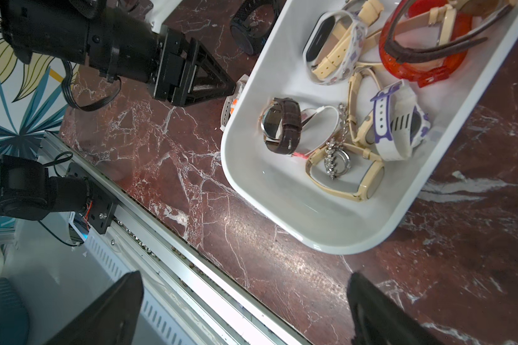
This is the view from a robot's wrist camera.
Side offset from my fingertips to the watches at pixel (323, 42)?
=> right: 3.4in
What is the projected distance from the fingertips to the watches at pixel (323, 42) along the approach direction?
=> 7.7in
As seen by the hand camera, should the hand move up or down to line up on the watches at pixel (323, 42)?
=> up
